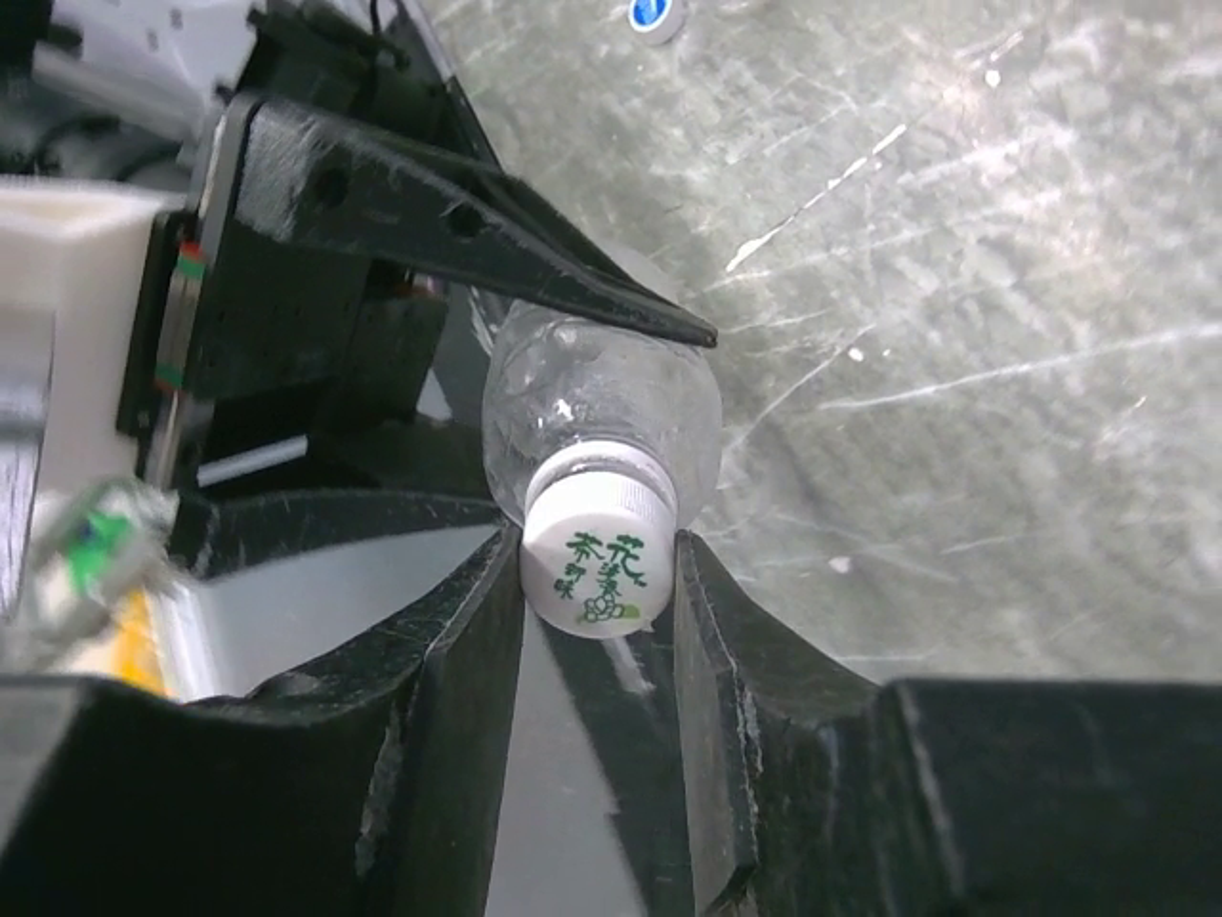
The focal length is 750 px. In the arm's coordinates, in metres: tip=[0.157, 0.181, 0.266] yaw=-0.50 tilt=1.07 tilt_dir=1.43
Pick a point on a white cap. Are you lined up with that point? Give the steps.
White cap: at (600, 526)
Where the gripper would land if lowered straight down: (598, 547)
Offset right in the image ≈ 0.008 m
Offset up in the image ≈ 0.004 m
Image right, in the arm's axes = (cos(yaw), sin(yaw)) = (cos(-0.50), sin(-0.50)) = (0.878, -0.479)
Image up, in the arm's axes = (-sin(yaw), cos(yaw)) = (0.479, 0.878)
Move = offset right × image right + offset up × image up = 0.008 × (0.878, -0.479) + 0.004 × (0.479, 0.878) = (0.009, 0.000) m
Target = tip + move = (0.157, 0.181) + (0.009, 0.000) = (0.166, 0.181) m
Distance to move = √(0.009² + 0.000²) = 0.009 m
Lined up (within 0.02 m)? 0.009 < 0.02, so yes
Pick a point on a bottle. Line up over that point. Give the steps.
Bottle: at (600, 411)
Where the gripper would land if lowered straight down: (598, 547)
Offset right in the image ≈ -0.010 m
Offset up in the image ≈ 0.030 m
Image right, in the arm's axes = (cos(yaw), sin(yaw)) = (cos(-0.50), sin(-0.50)) = (0.878, -0.479)
Image up, in the arm's axes = (-sin(yaw), cos(yaw)) = (0.479, 0.878)
Move = offset right × image right + offset up × image up = -0.010 × (0.878, -0.479) + 0.030 × (0.479, 0.878) = (0.006, 0.031) m
Target = tip + move = (0.157, 0.181) + (0.006, 0.031) = (0.163, 0.212) m
Distance to move = √(0.006² + 0.031²) = 0.032 m
Lined up before the move (within 0.02 m)? 0.032 ≥ 0.02, so no
